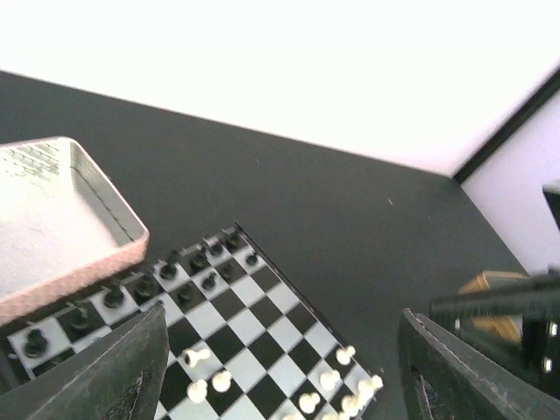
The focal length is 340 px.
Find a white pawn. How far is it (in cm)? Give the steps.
Pixel: (197, 391)
Opposite edges: (197, 381), (197, 402)
Span in the image = 402 - 381 = 21 px
Actual span ≈ 1.8 cm
Distance = focal length · actual span / span in the image = 340 · 1.8 / 21 = 29.1 cm
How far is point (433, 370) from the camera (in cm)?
7.3
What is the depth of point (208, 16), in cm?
52.8
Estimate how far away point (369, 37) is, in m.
0.61
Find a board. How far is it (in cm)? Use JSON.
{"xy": [261, 330], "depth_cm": 37.2}
